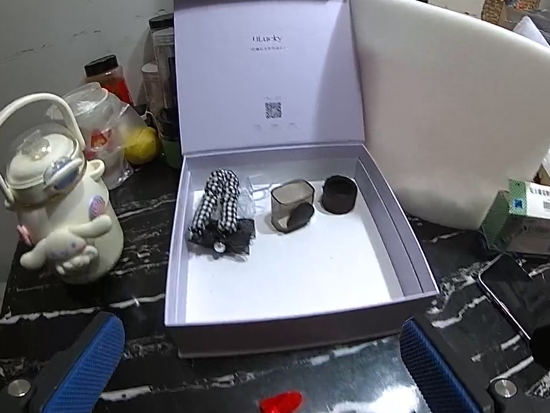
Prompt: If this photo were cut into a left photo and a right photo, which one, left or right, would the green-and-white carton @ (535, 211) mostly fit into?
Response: right

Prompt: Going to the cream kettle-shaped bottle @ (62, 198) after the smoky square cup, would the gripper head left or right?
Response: left

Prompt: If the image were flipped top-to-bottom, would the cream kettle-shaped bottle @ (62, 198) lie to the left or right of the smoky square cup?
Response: left

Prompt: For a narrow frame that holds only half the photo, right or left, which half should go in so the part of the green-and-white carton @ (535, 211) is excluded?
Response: left

